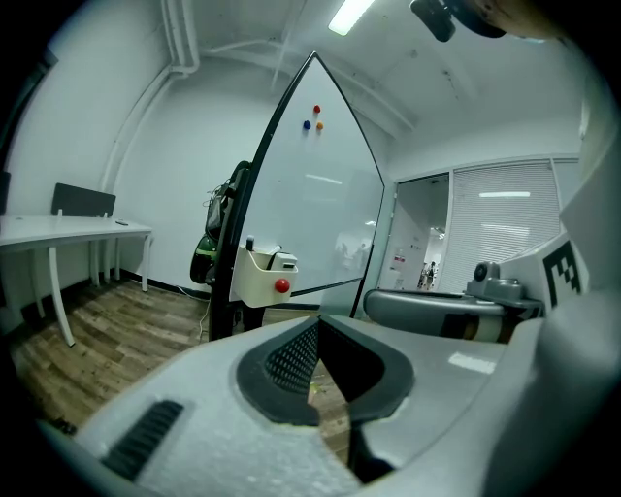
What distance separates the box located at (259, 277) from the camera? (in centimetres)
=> Maybe 26.4 centimetres.
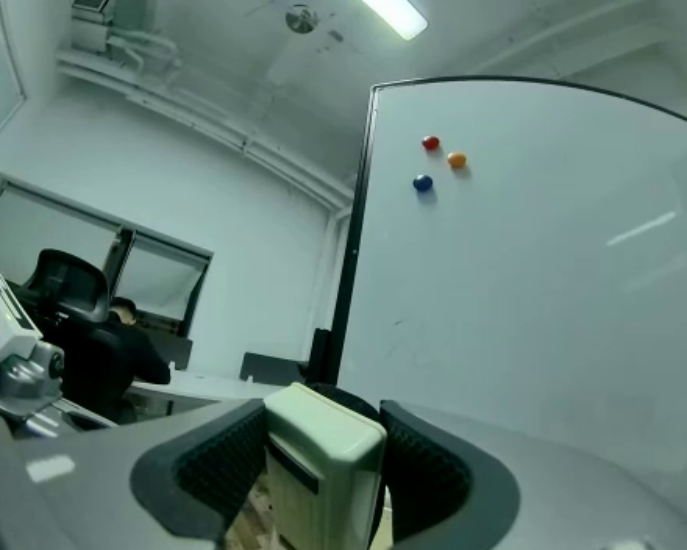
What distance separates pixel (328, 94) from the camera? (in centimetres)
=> Maybe 207.2 centimetres.
